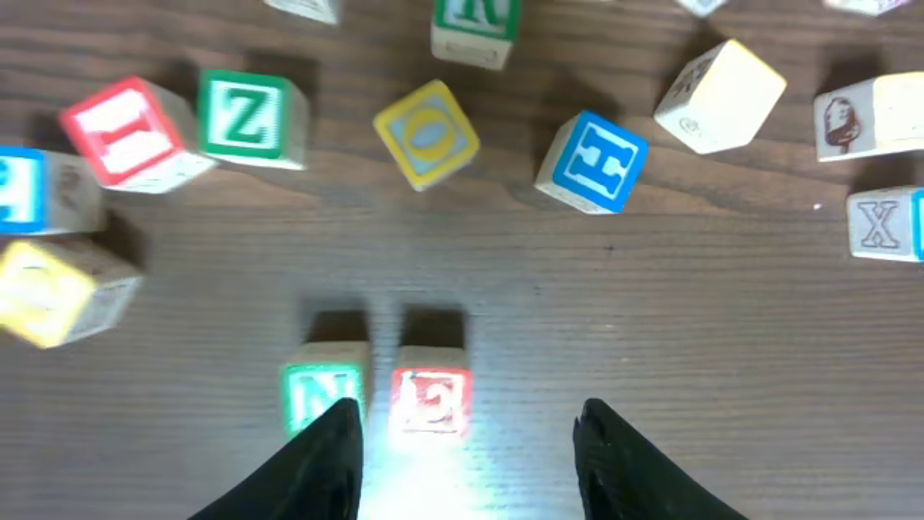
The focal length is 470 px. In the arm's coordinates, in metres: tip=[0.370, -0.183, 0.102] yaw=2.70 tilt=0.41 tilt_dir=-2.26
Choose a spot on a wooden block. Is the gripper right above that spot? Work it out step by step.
Wooden block: pixel (716, 106)
Spot straight below the gripper: (435, 320)
Gap right in the picture ≈ 0.106 m
Gap up in the picture ≈ 0.090 m
Picture right, in the arm's axes = (cos(yaw), sin(yaw)) = (cos(2.70), sin(2.70)) = (-0.904, 0.427)
Picture up, in the arm's axes = (-sin(yaw), cos(yaw)) = (-0.427, -0.904)
Move = gap right · picture right + gap up · picture up = 0.106 · (-0.904, 0.427) + 0.090 · (-0.427, -0.904) = (-0.134, -0.036) m
New position = tip + move = (0.370, -0.183) + (-0.134, -0.036) = (0.236, -0.219) m
Length of the move = √((-0.134)² + (-0.036)²) = 0.139 m
Lined up (within 0.02 m)? 0.139 ≥ 0.02, so no
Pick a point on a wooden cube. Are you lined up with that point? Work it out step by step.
Wooden cube: pixel (68, 286)
Spot straight below the gripper: (435, 320)
Gap right in the picture ≈ -0.132 m
Gap up in the picture ≈ 0.018 m
Picture right, in the arm's axes = (cos(yaw), sin(yaw)) = (cos(2.70), sin(2.70)) = (-0.904, 0.427)
Picture up, in the arm's axes = (-sin(yaw), cos(yaw)) = (-0.427, -0.904)
Move = gap right · picture right + gap up · picture up = -0.132 · (-0.904, 0.427) + 0.018 · (-0.427, -0.904) = (0.112, -0.073) m
New position = tip + move = (0.370, -0.183) + (0.112, -0.073) = (0.482, -0.256) m
Length of the move = √(0.112² + (-0.073)²) = 0.134 m
Lined up (within 0.02 m)? 0.134 ≥ 0.02, so no
